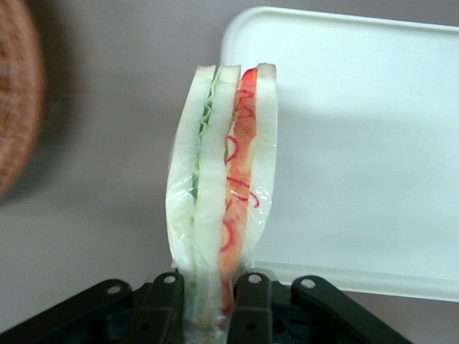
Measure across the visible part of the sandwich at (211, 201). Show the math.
Physical size ≈ 5.0 cm
Edges: (165, 197), (269, 208)
Apparent size = √((269 - 165)² + (208 - 197)²) = 105 px
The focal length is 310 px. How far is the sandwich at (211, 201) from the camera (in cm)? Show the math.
Depth = focal length · physical size / apparent size = 310 · 5.0 / 105 = 14.8 cm
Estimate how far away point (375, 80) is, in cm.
27.3
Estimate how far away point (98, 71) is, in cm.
28.0
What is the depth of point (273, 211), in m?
0.316
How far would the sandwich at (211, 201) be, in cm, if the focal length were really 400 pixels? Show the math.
Depth = focal length · physical size / apparent size = 400 · 5.0 / 105 = 19.0 cm
